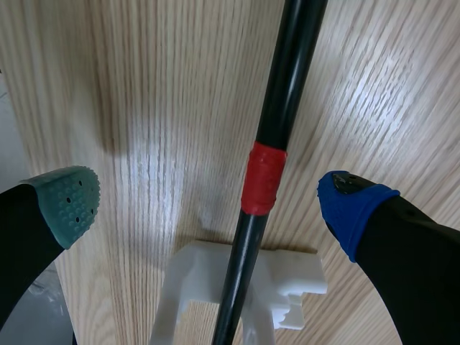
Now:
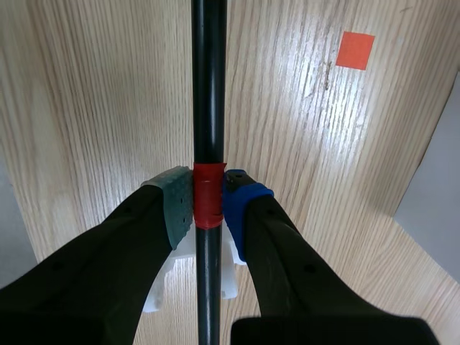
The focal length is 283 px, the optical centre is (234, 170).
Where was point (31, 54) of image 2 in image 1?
[78, 40]
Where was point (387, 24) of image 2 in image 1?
out of view
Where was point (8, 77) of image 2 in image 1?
[44, 68]
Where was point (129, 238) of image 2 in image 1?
on the gripper
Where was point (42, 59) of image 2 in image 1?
[93, 49]
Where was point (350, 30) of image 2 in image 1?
out of view
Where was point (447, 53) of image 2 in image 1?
out of view
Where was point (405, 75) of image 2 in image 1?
out of view
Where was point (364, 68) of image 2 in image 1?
out of view
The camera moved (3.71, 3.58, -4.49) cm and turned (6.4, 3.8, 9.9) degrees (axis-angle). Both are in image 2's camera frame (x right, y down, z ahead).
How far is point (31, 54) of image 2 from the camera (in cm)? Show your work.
Same point in image 1: (78, 40)
Lens distortion: small
With the camera's turn undone = (78, 40) rotated by (-6.4, -3.8, -9.9) degrees = (42, 102)
Disparity in y = 102 - 54 = 48 px
Pixels from centre = 102 - 170 = -68 px
Depth = (focal length · move down - pixels from centre · move ahead) / disparity = (283 · 3.58 - (-68) · (-4.49)) / 48 = (1013.14 - 305.32) / 48 = 707.82 / 48 = 14.7 cm
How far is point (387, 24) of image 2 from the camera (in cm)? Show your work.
Same point in image 1: out of view, so can't triangulate
Depth by eye ≈ 15.5 cm
